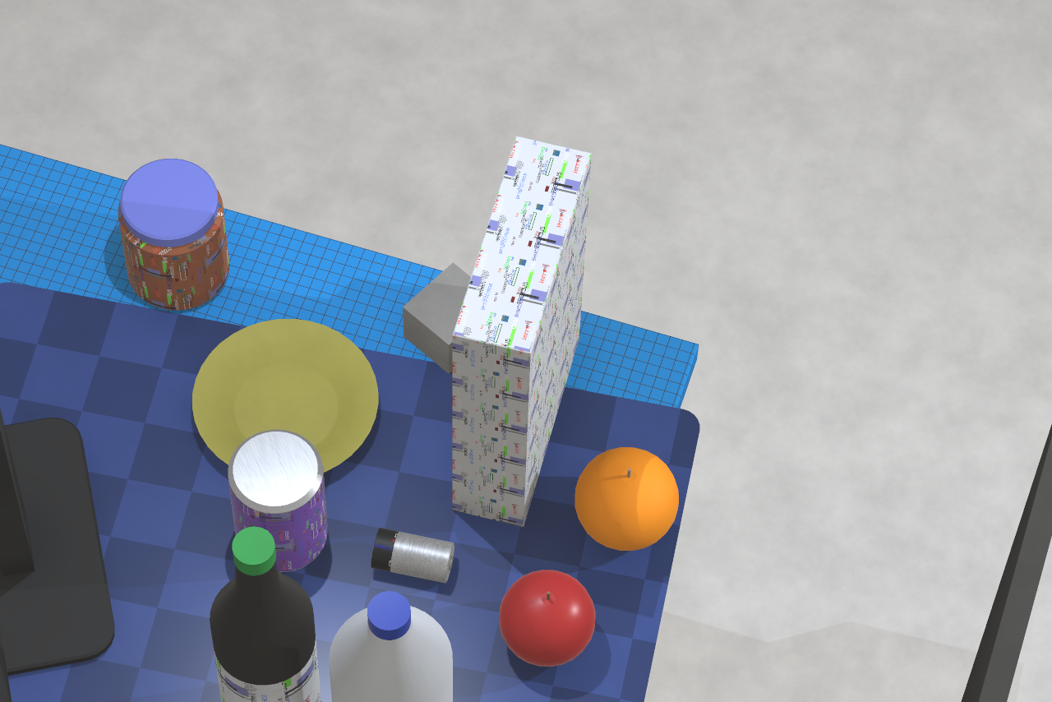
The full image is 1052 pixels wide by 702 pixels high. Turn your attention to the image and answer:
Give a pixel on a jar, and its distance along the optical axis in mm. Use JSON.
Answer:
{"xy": [173, 234], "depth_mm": 2631}

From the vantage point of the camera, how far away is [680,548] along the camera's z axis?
351.4 cm

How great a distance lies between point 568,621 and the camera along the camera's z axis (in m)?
2.516

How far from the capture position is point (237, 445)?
2.651 m

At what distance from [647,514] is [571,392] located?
17.0cm

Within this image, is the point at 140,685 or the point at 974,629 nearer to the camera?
the point at 140,685

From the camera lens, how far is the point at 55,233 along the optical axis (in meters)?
2.762

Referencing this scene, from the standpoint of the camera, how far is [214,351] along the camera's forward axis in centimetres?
268.3

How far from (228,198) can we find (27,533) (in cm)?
120.3

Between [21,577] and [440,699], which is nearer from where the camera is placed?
[440,699]

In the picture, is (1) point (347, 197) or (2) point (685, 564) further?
(1) point (347, 197)

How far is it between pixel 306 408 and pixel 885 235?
1.216 metres

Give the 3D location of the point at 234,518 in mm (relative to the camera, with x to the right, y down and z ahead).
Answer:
(-230, 132, 2569)

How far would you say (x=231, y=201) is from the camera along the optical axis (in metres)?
3.728

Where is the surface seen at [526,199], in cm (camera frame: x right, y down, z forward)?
(0.0, -11.4, 245.6)

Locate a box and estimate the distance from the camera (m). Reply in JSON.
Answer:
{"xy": [519, 330], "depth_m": 2.398}

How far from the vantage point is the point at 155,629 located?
2576 millimetres

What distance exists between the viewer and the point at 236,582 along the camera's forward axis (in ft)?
7.605

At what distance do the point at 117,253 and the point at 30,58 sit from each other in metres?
1.127
